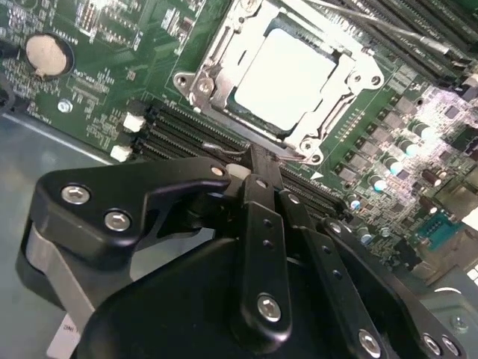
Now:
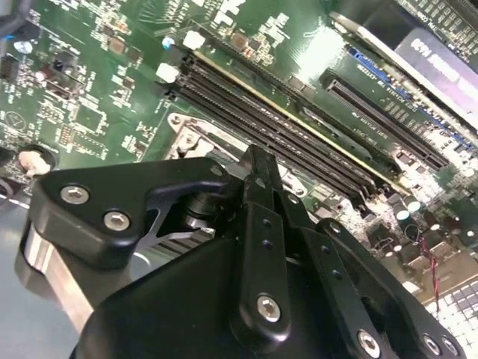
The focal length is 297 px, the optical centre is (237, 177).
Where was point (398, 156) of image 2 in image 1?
out of view
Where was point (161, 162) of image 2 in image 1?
on the gripper
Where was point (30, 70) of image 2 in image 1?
out of view
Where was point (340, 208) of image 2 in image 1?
[419, 104]
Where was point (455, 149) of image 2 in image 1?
out of view
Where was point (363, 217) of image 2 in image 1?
[460, 94]
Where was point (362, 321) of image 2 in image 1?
on the gripper
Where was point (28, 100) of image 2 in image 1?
out of view
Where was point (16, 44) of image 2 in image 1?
out of view
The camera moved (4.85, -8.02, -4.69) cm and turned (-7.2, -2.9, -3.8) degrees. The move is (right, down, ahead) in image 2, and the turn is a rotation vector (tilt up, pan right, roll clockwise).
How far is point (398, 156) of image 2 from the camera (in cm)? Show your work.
In image 1: out of view, so can't triangulate
Depth ≈ 18.3 cm
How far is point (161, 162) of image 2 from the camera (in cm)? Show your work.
In image 1: it moves with the camera, so can't triangulate
Depth ≈ 9.9 cm
